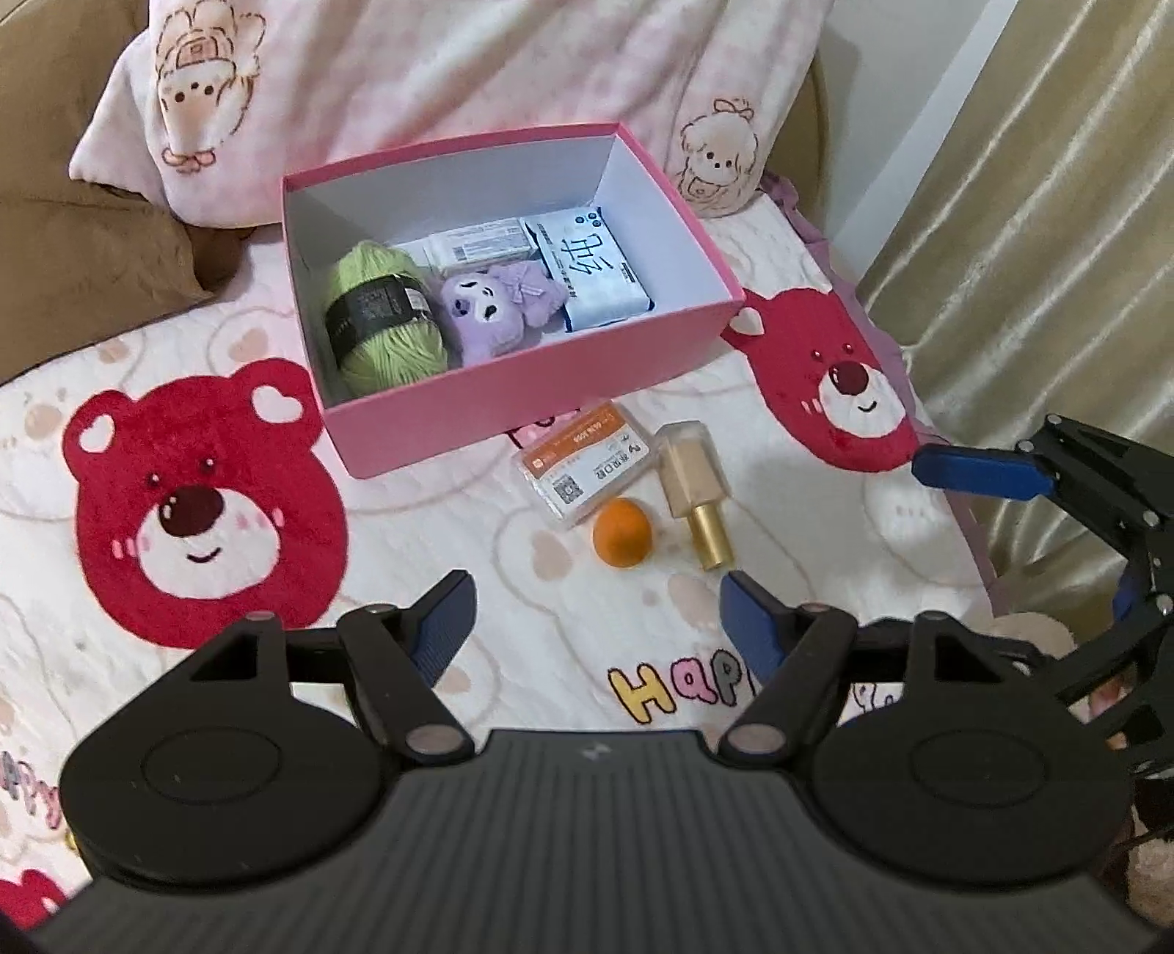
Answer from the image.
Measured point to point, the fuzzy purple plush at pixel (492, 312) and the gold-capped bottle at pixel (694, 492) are 195 mm apart.
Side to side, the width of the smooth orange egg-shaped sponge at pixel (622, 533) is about 41 mm.
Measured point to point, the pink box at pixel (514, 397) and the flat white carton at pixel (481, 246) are 160 mm apart.
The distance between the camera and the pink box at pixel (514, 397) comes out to 345 mm.
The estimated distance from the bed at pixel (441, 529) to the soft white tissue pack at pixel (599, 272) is 248 mm.
